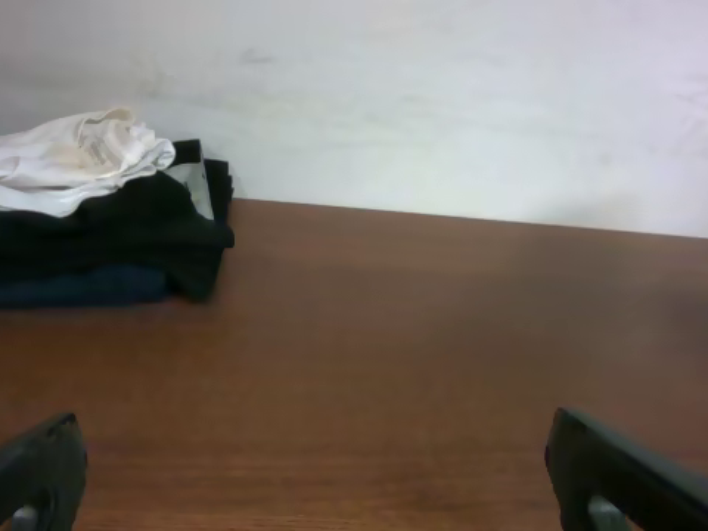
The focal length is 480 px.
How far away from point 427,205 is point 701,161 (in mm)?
367

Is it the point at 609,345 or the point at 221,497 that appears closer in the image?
the point at 221,497

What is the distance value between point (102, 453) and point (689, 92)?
0.733 meters

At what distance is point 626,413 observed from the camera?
0.373 metres

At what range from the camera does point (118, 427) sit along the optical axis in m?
0.289

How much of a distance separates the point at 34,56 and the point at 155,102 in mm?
138

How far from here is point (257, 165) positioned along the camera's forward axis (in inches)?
23.88

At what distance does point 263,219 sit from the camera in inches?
22.85

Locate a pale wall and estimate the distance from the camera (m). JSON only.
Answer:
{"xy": [438, 102], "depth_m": 0.588}

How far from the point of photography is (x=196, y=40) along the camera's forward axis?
0.524 meters

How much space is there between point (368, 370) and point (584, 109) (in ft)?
1.499

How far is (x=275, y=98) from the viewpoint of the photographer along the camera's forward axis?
0.566 metres

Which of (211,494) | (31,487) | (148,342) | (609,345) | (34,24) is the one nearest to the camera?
(31,487)

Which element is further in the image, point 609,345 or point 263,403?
point 609,345

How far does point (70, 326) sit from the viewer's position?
0.361 m

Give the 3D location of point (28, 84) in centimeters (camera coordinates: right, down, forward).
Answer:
(-37.8, -21.0, 52.7)

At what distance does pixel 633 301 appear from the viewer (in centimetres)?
53.0

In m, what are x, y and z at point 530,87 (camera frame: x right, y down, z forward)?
(0.211, -0.214, 0.591)
